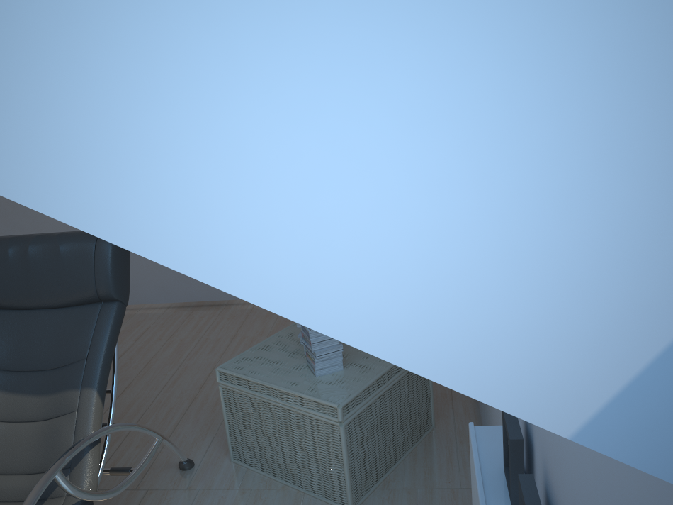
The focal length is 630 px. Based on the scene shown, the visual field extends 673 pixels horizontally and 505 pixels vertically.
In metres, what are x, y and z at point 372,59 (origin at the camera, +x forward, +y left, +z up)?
(0.36, -0.02, 0.11)

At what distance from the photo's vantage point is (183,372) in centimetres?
408

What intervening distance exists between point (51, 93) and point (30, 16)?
0.05 metres

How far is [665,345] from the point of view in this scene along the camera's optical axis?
388 mm

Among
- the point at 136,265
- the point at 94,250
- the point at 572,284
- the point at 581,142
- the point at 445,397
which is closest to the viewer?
the point at 581,142

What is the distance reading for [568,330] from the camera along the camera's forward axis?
15.5 inches

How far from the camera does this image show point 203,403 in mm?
3668

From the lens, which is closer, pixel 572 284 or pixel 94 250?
pixel 572 284

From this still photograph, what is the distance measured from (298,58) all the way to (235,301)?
489cm

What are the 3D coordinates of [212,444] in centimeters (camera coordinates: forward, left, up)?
(325, 64, -99)

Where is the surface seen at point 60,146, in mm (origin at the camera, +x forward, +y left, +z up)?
(397, 175, 67)

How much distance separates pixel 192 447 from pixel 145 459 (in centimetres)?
62

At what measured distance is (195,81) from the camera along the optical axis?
1.23 ft

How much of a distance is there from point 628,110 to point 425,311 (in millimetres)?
166

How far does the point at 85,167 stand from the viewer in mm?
400

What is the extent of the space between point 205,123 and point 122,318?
7.75ft

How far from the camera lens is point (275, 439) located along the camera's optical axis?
2835 mm

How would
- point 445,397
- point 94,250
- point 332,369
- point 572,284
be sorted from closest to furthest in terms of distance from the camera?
point 572,284 < point 94,250 < point 332,369 < point 445,397

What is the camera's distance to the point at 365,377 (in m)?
2.71

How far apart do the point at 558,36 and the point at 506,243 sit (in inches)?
4.7

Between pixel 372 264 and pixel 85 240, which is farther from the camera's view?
pixel 85 240

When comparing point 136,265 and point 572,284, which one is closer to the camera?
point 572,284

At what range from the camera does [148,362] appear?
4264 mm
